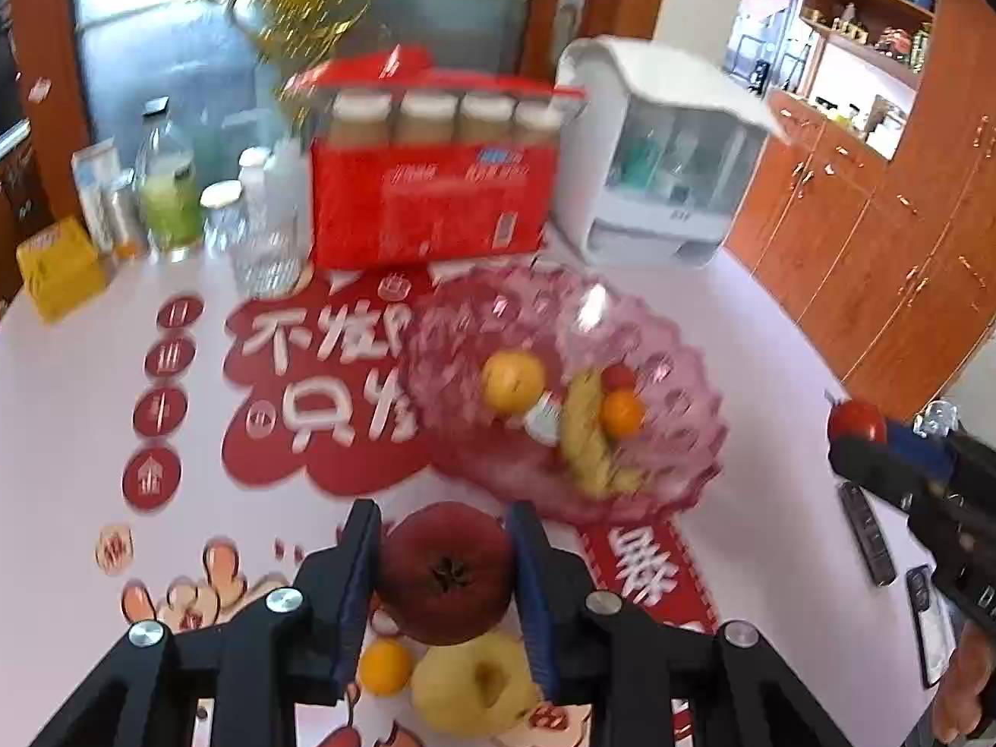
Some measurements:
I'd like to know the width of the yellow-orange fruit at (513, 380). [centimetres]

Looks like 5.3 cm.

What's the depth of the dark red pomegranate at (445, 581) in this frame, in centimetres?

It's about 9.9 cm away.

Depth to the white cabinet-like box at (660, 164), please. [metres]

I'd say 0.478 m.

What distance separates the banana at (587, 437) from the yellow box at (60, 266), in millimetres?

Roughly 609 mm.

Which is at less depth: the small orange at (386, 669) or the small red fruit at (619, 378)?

The small orange, by the look of it.

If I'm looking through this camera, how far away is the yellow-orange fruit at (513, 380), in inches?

About 14.2 in from the camera.

